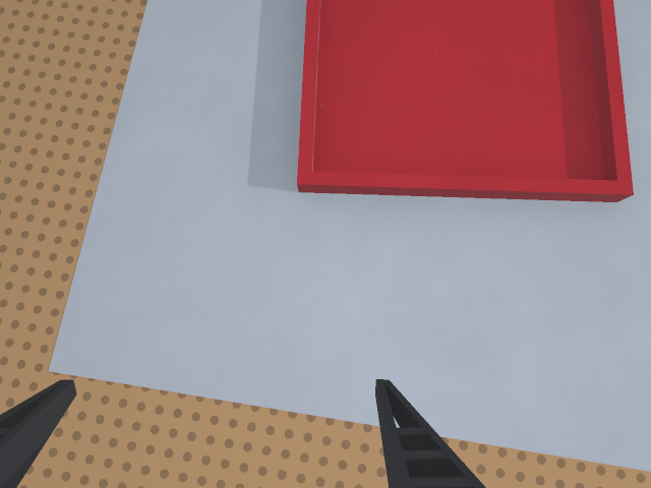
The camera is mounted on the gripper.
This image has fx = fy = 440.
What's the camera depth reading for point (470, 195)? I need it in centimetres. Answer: 23cm from the camera.
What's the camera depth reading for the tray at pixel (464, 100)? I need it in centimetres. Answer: 24cm from the camera.
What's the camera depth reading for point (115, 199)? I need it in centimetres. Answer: 24cm from the camera.
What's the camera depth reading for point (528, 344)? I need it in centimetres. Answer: 22cm from the camera.
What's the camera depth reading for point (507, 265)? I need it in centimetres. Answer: 23cm from the camera.
